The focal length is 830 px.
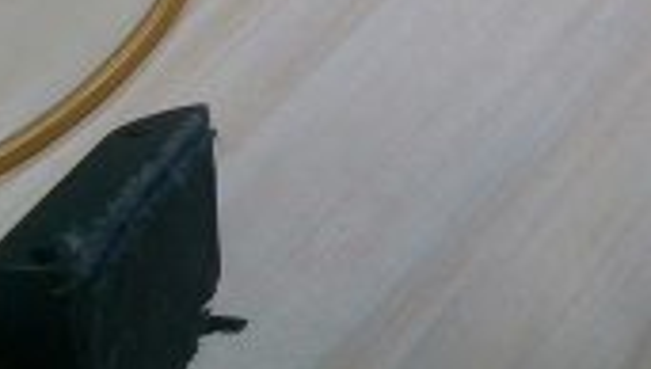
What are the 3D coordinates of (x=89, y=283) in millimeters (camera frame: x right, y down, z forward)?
(-19, 8, 70)

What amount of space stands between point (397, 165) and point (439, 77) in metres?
0.02

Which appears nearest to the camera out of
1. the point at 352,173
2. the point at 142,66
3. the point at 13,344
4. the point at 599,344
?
the point at 13,344

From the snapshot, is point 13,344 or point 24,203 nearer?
point 13,344

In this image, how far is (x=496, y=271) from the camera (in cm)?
14.9

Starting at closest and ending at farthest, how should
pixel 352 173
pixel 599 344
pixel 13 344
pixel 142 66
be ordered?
pixel 13 344 → pixel 599 344 → pixel 352 173 → pixel 142 66

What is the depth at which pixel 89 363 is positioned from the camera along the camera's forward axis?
0.235 ft

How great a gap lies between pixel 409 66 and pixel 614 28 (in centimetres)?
4.6

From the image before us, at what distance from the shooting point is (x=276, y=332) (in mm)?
150

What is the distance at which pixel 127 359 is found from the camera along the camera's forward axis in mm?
78

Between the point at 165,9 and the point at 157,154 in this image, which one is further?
the point at 165,9

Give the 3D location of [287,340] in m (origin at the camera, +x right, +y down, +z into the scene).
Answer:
(-0.006, 0.027, 0.149)

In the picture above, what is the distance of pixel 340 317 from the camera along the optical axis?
0.490 ft

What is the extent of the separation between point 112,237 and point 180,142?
19 mm

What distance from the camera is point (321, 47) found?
7.06 inches

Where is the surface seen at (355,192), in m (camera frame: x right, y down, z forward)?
(0.006, 0.001, 0.161)

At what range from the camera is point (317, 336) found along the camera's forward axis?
14.8 cm

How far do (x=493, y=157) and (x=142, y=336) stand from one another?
95 millimetres

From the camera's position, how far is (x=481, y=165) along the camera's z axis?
16.0 cm

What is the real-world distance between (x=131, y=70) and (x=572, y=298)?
0.10 m

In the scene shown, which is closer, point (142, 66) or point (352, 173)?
point (352, 173)

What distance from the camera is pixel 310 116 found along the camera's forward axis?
0.17m
